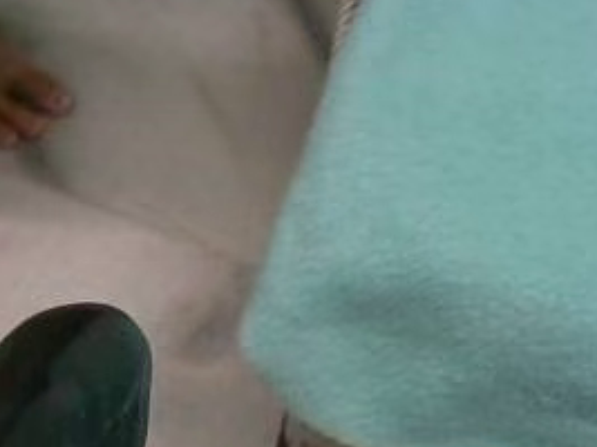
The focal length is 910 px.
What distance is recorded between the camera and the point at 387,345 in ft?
0.819

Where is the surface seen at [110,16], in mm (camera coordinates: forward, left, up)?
(880, 171, 188)

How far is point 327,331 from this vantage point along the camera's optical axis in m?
0.253

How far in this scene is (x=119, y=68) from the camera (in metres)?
0.853

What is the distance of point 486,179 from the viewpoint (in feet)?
0.851

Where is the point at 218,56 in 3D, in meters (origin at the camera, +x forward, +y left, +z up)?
(0.857, 0.071, 0.149)

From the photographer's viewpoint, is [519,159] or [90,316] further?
[519,159]

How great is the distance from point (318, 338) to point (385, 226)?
0.036m

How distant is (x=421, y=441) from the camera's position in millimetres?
255

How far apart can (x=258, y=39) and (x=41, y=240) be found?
273 millimetres

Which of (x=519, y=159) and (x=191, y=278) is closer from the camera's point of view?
(x=519, y=159)

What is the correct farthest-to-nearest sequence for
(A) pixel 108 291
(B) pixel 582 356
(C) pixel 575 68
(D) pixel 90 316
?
1. (A) pixel 108 291
2. (C) pixel 575 68
3. (B) pixel 582 356
4. (D) pixel 90 316

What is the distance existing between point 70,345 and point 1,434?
0.017 m

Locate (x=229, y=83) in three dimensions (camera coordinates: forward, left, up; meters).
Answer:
(0.843, 0.060, 0.123)

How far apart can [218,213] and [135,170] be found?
0.085 m

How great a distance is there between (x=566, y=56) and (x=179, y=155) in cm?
55.0

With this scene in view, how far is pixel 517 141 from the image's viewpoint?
267mm

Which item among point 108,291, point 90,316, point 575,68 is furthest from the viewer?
point 108,291

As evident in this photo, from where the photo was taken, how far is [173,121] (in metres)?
0.823

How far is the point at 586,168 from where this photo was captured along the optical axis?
0.263m

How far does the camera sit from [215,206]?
30.43 inches

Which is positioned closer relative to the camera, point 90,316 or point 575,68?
point 90,316

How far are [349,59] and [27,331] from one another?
205 millimetres
